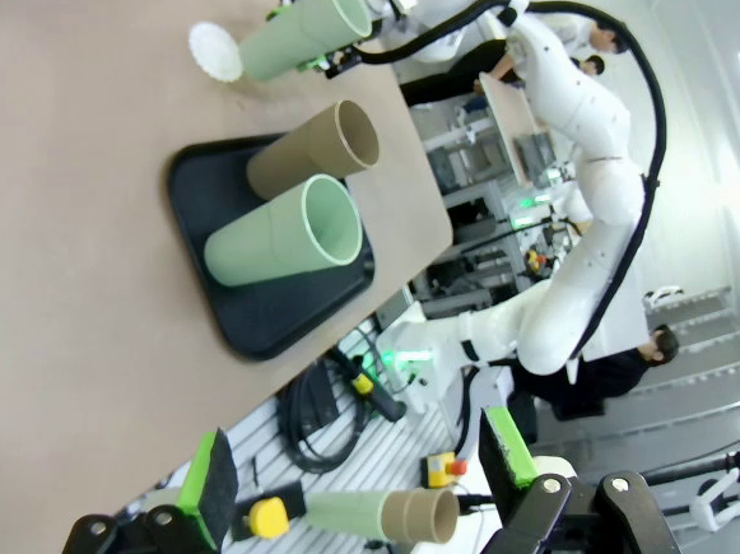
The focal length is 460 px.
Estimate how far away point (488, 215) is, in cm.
264.5
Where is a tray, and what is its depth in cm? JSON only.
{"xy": [263, 317], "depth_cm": 54.8}
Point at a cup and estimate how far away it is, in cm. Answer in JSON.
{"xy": [336, 145], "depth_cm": 49.8}
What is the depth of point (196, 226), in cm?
50.2
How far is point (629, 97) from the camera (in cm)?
340.0
